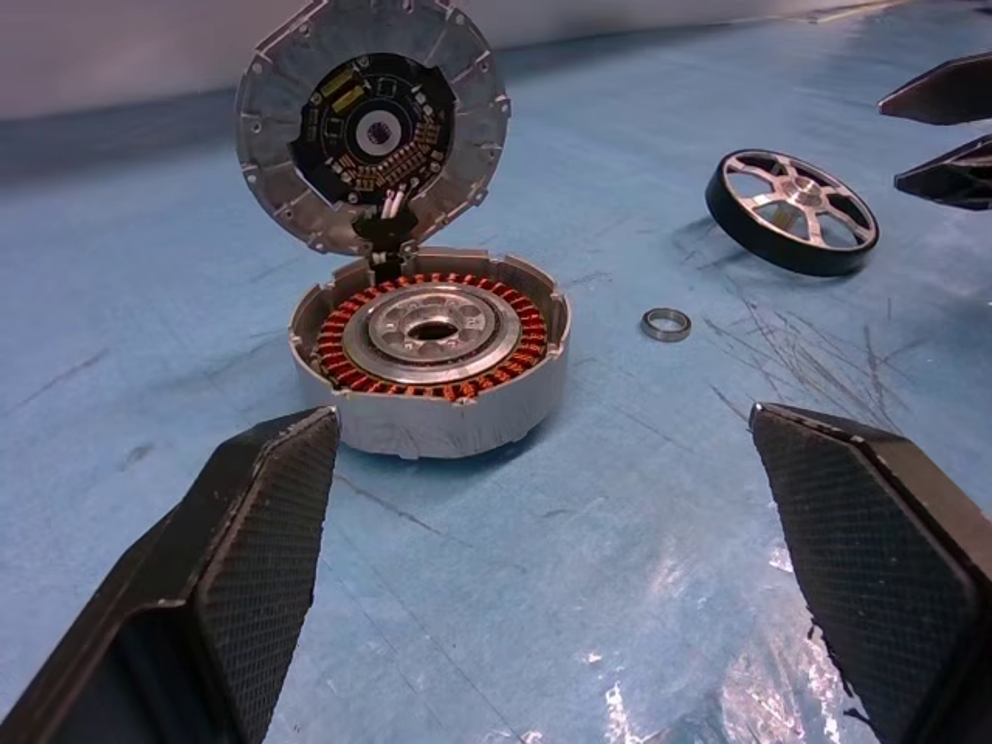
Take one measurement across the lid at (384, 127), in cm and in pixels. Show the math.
Actual size ≈ 9.0 cm
Opposite edges: (237, 127), (506, 127)
Size in the image = 506 − 237 = 269 px
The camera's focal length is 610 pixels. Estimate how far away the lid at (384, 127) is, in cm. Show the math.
Distance from the camera = focal length × actual size ÷ size in the image = 610 × 9.0 ÷ 269 = 20.4 cm
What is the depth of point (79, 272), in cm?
27.4
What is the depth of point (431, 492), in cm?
17.8
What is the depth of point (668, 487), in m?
0.180
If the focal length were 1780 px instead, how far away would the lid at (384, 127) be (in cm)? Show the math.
Distance from the camera = focal length × actual size ÷ size in the image = 1780 × 9.0 ÷ 269 = 59.6 cm
